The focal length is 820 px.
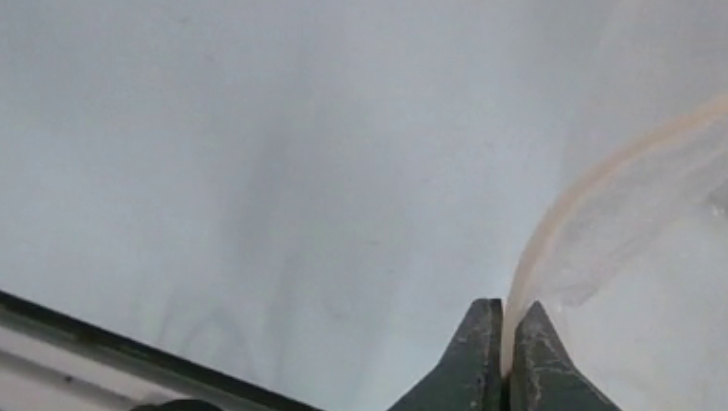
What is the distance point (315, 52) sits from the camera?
38.3 cm

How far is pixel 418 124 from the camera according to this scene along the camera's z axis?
0.37m

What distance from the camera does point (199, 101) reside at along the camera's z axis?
1.308 ft

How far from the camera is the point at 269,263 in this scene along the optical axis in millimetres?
395

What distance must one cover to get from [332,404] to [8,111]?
0.678 feet

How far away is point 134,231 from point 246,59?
0.10 meters

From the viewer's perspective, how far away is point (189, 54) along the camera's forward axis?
39.9 centimetres

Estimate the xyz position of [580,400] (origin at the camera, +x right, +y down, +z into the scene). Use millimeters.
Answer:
(26, 24, 96)

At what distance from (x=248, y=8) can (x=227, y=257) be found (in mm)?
115

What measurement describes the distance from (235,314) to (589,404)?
32.0 cm

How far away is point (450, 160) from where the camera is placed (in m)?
0.37

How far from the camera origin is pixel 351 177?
0.38m

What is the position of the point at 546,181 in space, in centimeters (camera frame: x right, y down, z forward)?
(8.1, -1.1, 35.9)

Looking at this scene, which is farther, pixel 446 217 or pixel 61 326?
pixel 61 326

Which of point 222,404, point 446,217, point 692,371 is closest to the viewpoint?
point 692,371

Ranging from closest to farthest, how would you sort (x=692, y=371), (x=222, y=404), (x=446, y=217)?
(x=692, y=371)
(x=446, y=217)
(x=222, y=404)

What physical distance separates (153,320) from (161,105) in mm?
101

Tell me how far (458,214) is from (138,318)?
0.532 ft

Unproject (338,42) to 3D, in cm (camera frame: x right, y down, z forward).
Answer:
(-1.0, -7.3, 38.0)

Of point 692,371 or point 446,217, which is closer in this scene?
point 692,371

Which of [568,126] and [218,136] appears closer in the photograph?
[568,126]

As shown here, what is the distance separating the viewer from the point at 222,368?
1.328 ft

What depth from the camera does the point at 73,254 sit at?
0.42 meters
